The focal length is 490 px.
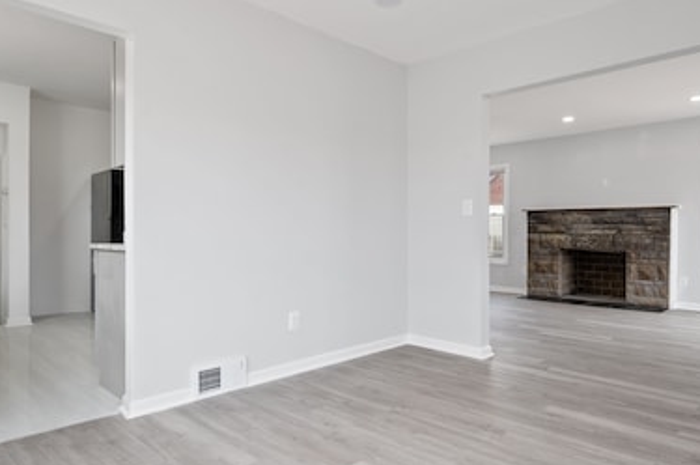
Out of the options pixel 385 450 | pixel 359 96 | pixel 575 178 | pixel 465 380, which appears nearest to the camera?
pixel 385 450

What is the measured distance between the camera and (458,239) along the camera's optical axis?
404 centimetres

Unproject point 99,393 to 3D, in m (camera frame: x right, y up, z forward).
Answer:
(-1.56, -1.00, 3.15)

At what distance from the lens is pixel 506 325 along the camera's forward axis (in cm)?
528

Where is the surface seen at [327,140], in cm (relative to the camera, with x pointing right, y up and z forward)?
(-17, 70, 381)

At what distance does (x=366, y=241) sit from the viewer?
4.12 m

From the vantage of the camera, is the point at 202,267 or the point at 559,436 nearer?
the point at 559,436

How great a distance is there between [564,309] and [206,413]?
5.10m

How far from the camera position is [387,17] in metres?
3.50

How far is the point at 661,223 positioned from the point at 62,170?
25.2 ft

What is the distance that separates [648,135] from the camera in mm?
6669

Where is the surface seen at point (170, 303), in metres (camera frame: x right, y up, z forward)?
(-1.03, -0.41, 2.90)

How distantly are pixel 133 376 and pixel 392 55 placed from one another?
315 centimetres

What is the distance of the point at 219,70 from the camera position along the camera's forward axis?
3.12 m

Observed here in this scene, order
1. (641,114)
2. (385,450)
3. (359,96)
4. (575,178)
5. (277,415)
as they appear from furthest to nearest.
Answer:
1. (575,178)
2. (641,114)
3. (359,96)
4. (277,415)
5. (385,450)

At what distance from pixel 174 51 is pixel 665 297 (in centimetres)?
642

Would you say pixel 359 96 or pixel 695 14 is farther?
pixel 359 96

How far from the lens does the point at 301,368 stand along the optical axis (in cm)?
359

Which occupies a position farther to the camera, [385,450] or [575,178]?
[575,178]

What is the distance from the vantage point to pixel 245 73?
10.7 ft

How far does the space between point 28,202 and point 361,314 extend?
4.10 metres

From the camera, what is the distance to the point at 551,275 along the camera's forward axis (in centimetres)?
730

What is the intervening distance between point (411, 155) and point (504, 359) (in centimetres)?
190
